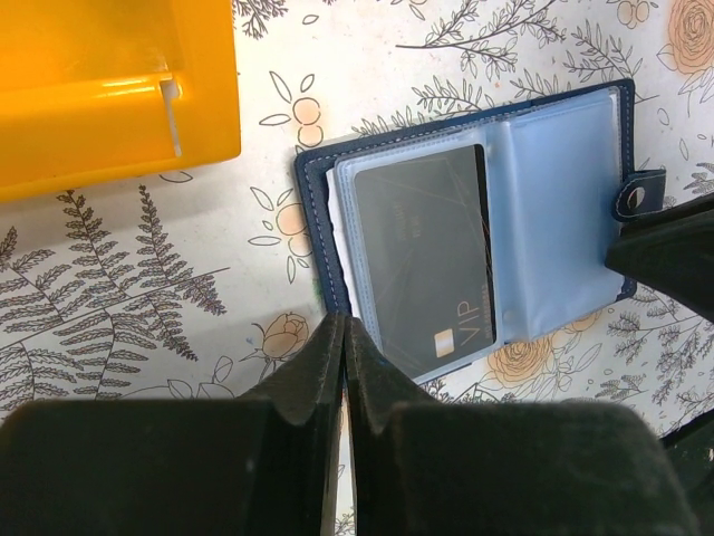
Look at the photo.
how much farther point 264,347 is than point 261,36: 1.0 inches
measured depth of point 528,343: 8.3 inches
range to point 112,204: 5.2 inches
